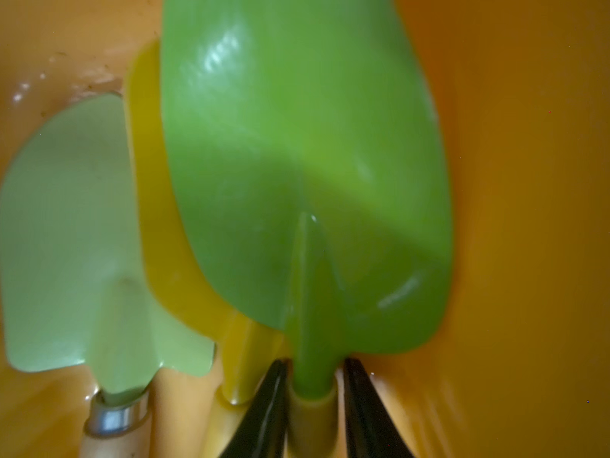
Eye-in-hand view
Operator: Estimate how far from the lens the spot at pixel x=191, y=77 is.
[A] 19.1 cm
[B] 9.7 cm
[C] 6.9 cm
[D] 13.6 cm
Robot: [C]
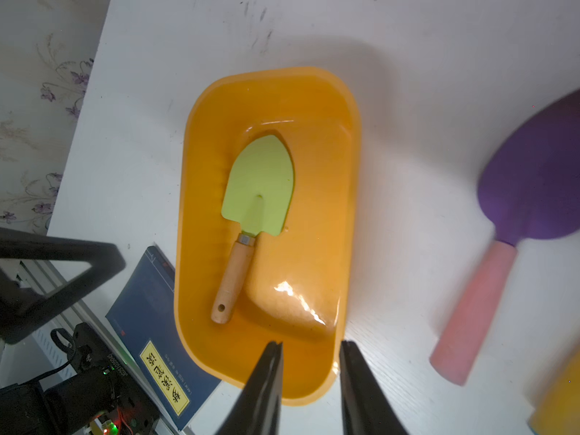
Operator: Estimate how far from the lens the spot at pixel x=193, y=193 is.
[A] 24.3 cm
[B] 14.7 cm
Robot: [A]
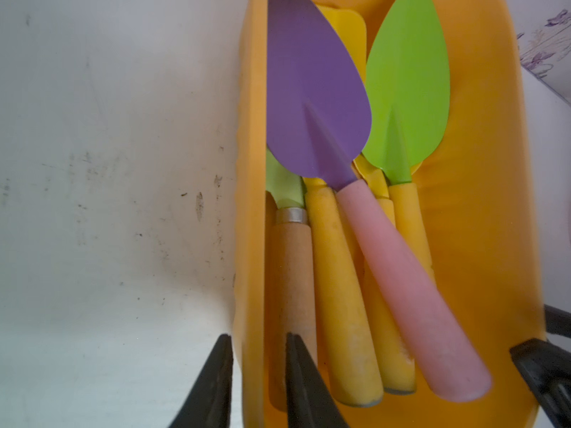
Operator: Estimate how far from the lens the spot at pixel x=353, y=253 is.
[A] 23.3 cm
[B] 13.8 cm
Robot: [B]
